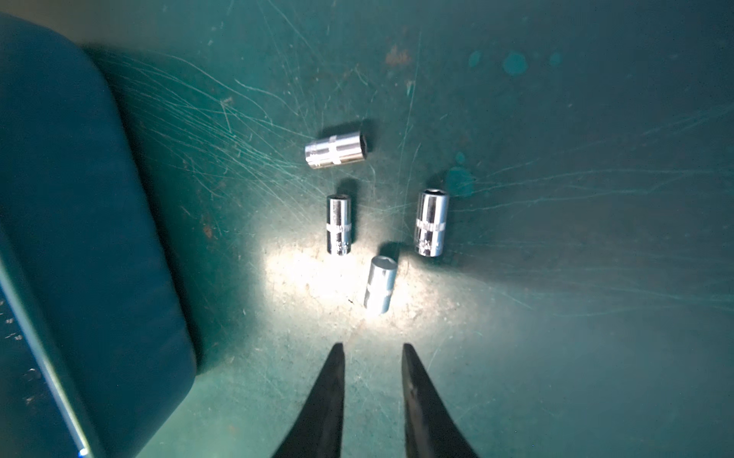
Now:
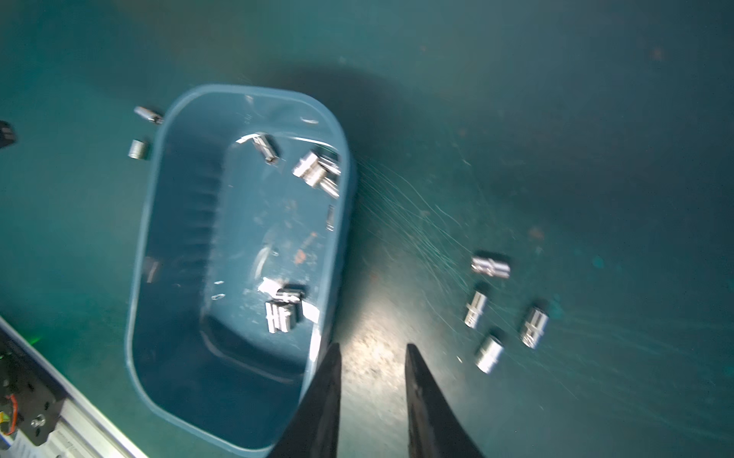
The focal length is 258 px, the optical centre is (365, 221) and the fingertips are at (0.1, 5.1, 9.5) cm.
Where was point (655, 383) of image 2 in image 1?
[650, 239]
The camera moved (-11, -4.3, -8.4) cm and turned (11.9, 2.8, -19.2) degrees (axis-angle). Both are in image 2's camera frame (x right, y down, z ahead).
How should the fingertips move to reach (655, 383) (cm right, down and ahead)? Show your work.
In image 1: (650, 239)
Lens distortion: small
Without the rotation = (650, 239) rotated by (-11.9, -2.8, 19.2) degrees = (613, 386)
Parallax in x = 613 - 655 = -42 px
Pixels from centre = 613 - 365 = 248 px
Depth = (focal length × move right - pixels from centre × move ahead) / parallax = (258 × (-11) - 248 × (-8.4)) / (-42) = (-2838 - (-2083.2)) / (-42) = -754.8 / (-42) = 18.0 cm
Right of the camera ≈ 20.3 cm
Down from the camera ≈ 10.6 cm
From the fingertips = (right, down, depth) - fingertips = (20.3, 10.6, 18.0) - (0.1, 5.1, 9.5) = (20.2, 5.5, 8.5) cm
Between the fingers? no
